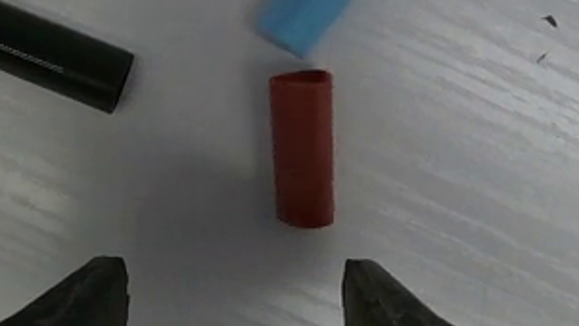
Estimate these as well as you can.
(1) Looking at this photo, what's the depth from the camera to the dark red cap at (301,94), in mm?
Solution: Approx. 146 millimetres.
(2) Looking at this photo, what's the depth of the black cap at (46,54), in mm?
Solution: Approx. 141 millimetres.
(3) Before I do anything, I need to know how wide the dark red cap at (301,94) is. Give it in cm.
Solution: Approx. 1.2 centimetres.
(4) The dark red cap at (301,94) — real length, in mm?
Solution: Approx. 32 millimetres.
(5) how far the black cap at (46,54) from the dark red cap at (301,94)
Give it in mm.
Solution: Approx. 49 millimetres.
